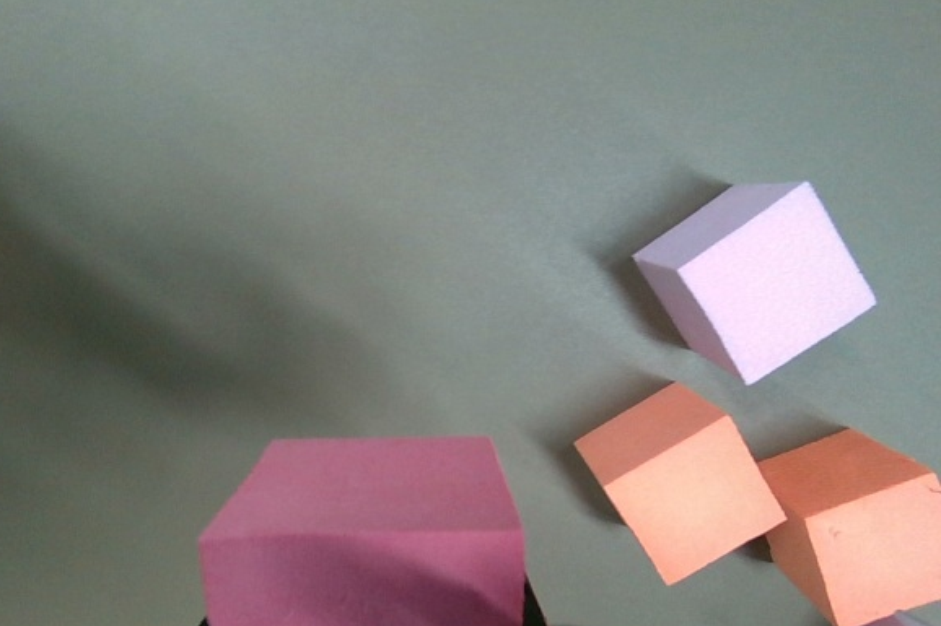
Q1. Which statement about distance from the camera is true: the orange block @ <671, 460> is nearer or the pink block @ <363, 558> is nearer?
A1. the pink block is nearer

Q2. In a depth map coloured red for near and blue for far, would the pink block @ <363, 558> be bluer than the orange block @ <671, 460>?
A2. no

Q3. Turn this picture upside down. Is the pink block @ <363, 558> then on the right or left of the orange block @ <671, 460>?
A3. right

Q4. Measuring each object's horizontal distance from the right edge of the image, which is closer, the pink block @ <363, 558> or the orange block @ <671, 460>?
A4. the orange block

